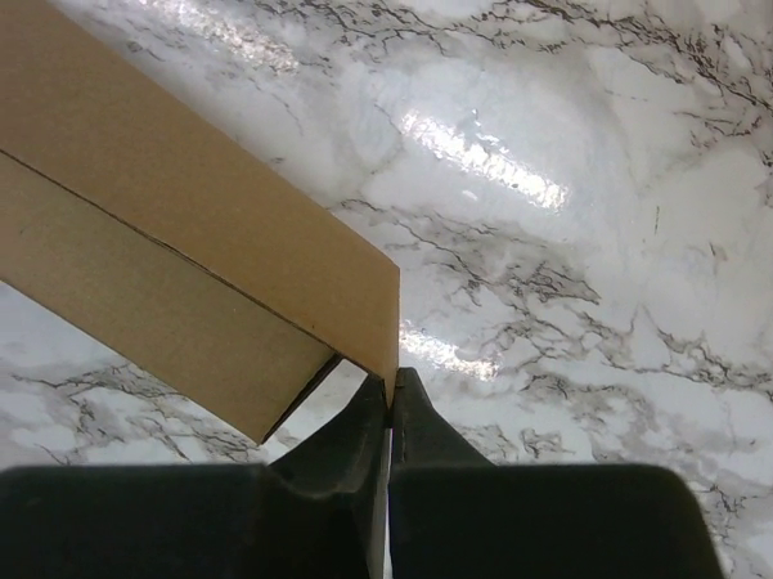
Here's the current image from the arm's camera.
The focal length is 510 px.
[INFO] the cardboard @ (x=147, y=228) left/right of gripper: left
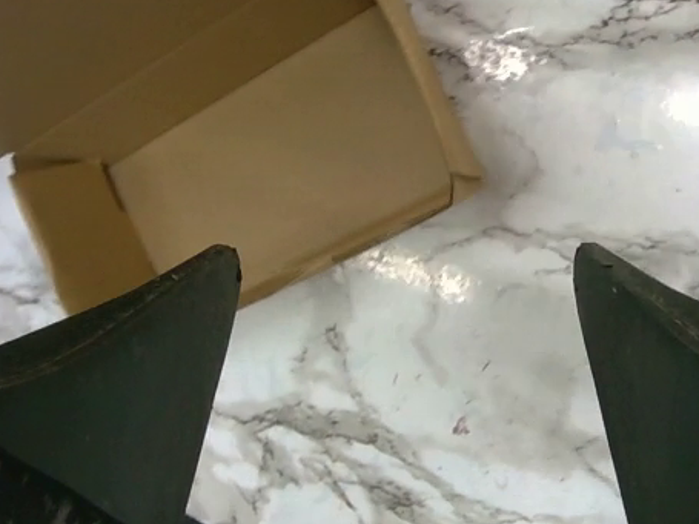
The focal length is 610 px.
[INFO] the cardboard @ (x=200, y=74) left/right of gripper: left
